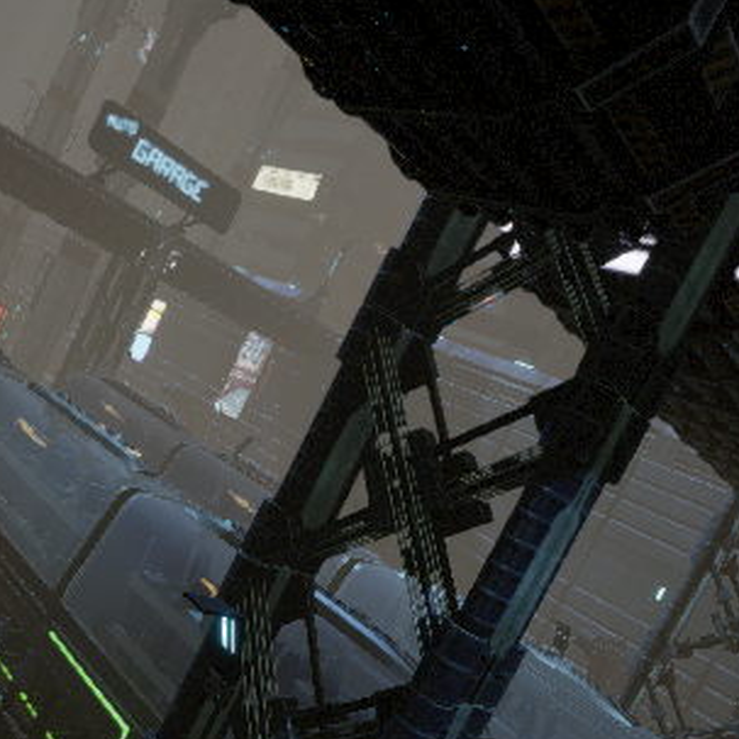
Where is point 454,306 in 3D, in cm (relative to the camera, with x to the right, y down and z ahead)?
(86, -64, 891)

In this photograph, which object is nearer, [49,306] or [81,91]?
[49,306]

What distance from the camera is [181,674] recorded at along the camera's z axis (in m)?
15.4

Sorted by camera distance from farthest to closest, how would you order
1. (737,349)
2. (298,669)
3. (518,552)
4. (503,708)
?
(503,708) → (298,669) → (737,349) → (518,552)

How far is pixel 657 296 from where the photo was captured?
6892 mm

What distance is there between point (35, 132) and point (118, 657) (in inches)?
1795

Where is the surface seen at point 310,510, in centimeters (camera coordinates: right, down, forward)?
(-69, 160, 855)

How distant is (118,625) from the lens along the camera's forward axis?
13628 millimetres

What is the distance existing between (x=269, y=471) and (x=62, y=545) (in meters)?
27.7

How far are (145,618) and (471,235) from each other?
11383 mm

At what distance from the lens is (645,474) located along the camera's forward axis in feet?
111

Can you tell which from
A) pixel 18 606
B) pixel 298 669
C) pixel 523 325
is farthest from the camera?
pixel 523 325

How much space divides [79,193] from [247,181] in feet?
105

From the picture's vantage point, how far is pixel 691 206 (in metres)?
6.44

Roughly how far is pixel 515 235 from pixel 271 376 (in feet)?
136

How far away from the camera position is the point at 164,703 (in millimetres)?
12765

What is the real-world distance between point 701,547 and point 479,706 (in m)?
13.4

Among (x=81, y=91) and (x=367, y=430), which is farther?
(x=81, y=91)

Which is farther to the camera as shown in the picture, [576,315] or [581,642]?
[581,642]

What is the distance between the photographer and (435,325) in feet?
29.7

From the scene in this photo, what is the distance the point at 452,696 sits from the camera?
654cm

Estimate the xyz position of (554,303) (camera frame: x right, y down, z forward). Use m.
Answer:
(2.01, -0.68, 9.38)

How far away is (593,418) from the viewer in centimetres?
671
